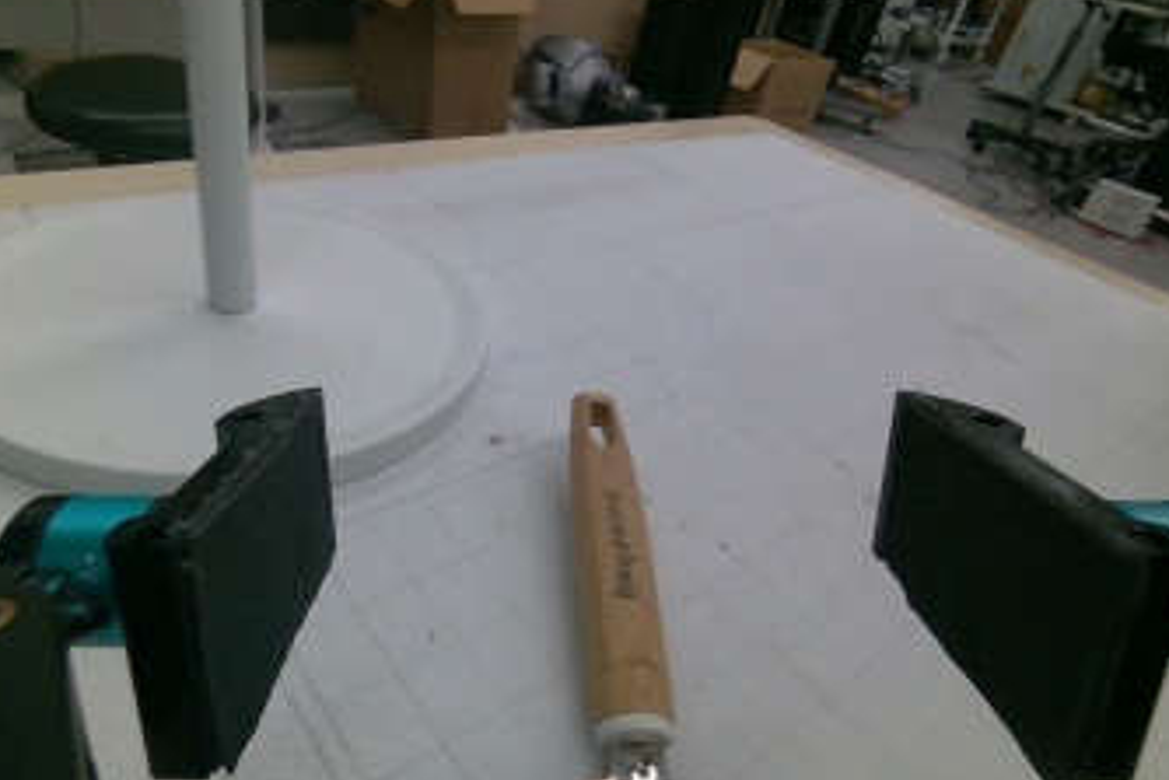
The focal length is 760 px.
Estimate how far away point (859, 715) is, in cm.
21.3
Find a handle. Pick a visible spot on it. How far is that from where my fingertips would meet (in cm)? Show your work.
Where the fingertips would meet: at (597, 448), depth ≈ 11.4 cm
Handle: at (628, 676), depth ≈ 19.1 cm
Ahead = object depth - fingertip depth = 19.1 - 11.4 = 7.7 cm
Right of the fingertips ≈ 1.4 cm
Down from the fingertips ≈ 6.3 cm
Straight-line distance = √(ahead² + right² + down²) = √(7.7² + 1.4² + 6.3²) = 10.0 cm
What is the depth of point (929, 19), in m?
4.672
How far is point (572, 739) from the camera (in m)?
0.194
